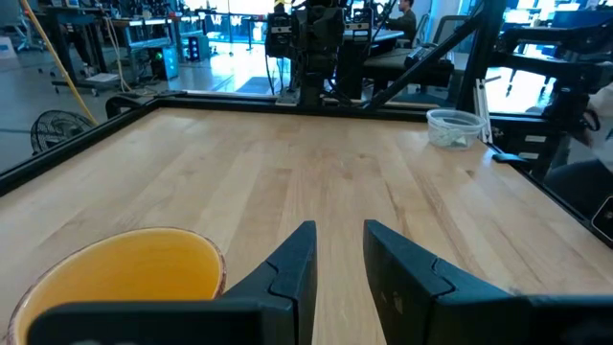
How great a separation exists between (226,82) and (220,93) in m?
2.878

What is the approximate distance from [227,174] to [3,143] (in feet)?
9.673

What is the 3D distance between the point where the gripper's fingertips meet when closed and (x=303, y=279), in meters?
0.045

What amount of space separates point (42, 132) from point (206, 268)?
1833 mm

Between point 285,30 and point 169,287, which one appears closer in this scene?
point 169,287

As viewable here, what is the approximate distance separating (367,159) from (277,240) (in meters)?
0.254

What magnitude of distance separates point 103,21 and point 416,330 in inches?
178.29

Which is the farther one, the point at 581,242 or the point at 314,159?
the point at 314,159

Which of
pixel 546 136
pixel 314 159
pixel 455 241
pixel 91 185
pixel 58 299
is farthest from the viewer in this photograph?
pixel 546 136

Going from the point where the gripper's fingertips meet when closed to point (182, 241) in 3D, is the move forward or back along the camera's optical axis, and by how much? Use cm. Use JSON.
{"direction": "forward", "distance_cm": 6.6}

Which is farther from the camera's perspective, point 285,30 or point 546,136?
point 546,136

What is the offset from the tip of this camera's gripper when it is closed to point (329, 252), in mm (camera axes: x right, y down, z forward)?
(12, 60, 211)

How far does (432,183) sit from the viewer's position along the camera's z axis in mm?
462

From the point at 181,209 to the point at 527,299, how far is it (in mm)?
384

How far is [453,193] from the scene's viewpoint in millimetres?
441

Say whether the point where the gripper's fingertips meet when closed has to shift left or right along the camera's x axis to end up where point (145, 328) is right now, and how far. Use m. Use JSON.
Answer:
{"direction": "left", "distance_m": 0.029}

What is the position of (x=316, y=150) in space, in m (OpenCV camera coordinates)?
(0.013, -0.044, 0.551)

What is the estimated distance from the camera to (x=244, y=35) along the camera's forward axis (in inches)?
160.37

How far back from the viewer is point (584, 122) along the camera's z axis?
0.685 meters

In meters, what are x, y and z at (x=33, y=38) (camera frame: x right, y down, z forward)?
(-3.695, -1.831, 4.116)

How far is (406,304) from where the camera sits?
7.0 centimetres

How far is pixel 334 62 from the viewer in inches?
27.14

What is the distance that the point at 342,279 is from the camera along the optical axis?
288 mm

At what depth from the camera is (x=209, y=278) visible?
0.166 m

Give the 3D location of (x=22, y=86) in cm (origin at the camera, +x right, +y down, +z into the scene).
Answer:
(-341.8, -106.0, 366.5)

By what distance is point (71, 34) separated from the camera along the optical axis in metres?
3.457

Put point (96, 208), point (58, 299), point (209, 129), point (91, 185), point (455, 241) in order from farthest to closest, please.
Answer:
1. point (209, 129)
2. point (91, 185)
3. point (96, 208)
4. point (455, 241)
5. point (58, 299)
